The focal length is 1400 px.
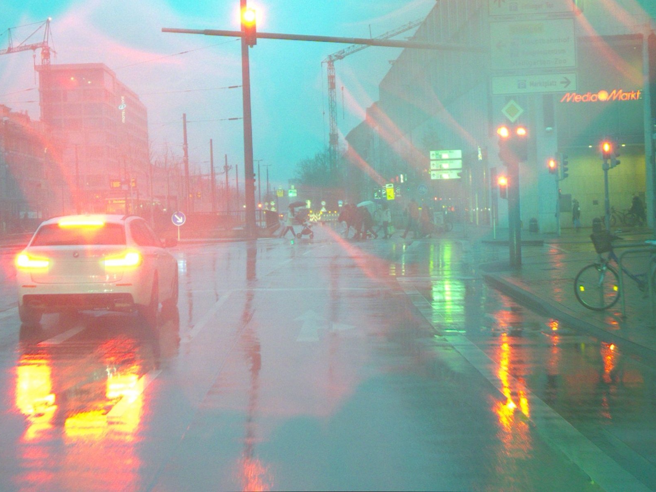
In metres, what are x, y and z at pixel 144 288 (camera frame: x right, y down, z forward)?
(-2.39, 0.55, 18.36)

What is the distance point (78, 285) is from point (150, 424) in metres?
2.04

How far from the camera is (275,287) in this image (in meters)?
62.4

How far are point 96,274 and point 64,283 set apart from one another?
444 millimetres

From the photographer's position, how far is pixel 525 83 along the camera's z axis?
32.8m

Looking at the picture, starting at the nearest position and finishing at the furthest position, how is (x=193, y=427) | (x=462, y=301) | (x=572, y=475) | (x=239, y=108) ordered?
(x=193, y=427) → (x=572, y=475) → (x=239, y=108) → (x=462, y=301)

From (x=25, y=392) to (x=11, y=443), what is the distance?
0.68m

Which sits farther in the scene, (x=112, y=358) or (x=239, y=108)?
(x=239, y=108)

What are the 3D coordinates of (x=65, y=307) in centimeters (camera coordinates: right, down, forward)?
(-342, 80, 1833)

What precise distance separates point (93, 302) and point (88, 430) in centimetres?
166

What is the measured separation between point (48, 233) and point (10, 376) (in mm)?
1920

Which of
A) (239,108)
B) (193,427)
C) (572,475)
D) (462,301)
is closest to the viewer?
(193,427)

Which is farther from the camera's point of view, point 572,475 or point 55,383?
point 572,475

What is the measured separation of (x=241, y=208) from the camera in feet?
204

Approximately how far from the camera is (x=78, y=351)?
60.2ft

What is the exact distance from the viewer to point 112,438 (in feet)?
60.1

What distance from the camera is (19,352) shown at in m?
18.3

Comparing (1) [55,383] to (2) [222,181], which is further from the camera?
(2) [222,181]

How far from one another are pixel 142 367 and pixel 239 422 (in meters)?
1.46

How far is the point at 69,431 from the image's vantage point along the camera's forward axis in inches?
719

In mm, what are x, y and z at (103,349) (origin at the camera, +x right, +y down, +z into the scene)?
(-2924, 1341, 18324)

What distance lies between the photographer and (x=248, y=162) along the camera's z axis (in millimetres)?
62068

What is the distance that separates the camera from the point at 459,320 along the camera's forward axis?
7918cm
